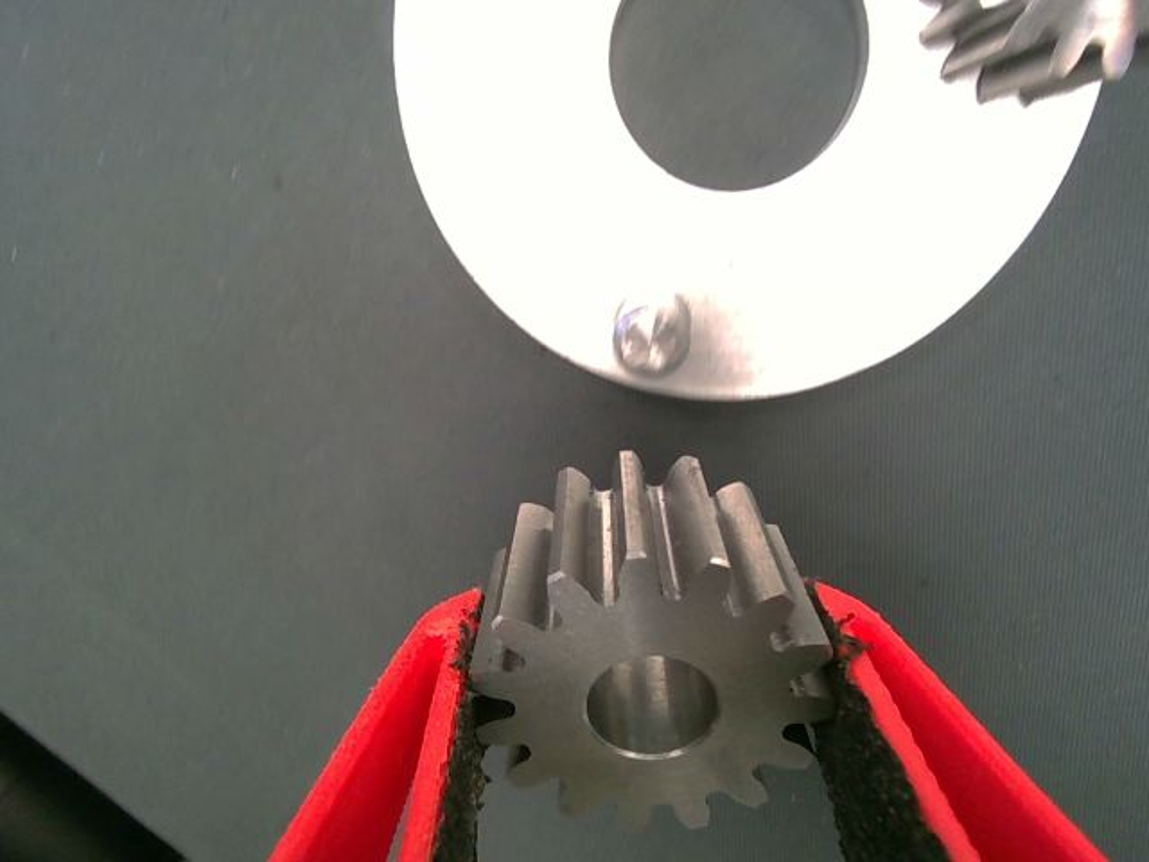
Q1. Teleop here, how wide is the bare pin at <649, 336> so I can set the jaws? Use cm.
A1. 1.7 cm.

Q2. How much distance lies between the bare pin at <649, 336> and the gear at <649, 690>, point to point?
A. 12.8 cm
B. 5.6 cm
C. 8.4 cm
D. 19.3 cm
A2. C. 8.4 cm

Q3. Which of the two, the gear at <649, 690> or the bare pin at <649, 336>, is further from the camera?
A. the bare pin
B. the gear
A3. A. the bare pin

